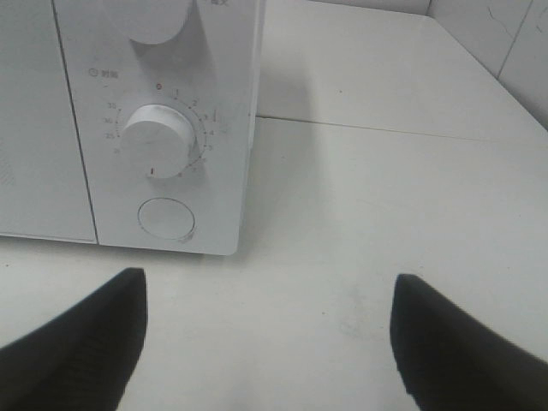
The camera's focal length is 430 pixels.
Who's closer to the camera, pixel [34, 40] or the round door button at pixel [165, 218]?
That would be pixel [34, 40].
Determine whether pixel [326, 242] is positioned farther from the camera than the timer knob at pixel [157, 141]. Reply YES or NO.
YES
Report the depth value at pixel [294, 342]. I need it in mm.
Looks like 260 mm.
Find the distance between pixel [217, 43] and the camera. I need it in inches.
Around 8.2 in.
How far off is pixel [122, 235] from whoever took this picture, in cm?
It's 28.0 cm away.
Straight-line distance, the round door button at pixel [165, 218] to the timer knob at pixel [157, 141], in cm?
They're about 6.6 cm apart.
